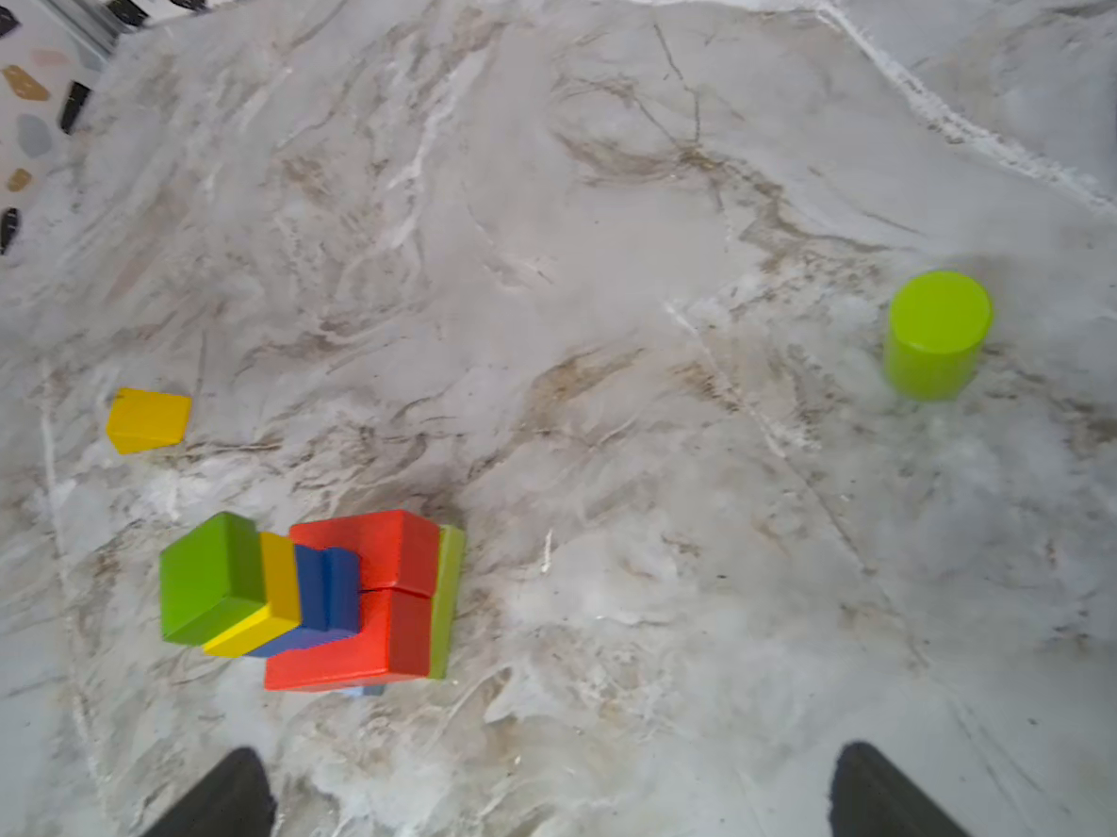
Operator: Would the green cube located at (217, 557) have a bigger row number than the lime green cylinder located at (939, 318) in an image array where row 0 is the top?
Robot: yes
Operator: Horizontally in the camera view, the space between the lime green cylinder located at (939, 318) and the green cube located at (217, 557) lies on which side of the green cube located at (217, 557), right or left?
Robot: right
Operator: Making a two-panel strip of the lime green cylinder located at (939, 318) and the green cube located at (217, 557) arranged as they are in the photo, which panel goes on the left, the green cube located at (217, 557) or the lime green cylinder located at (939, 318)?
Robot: the green cube
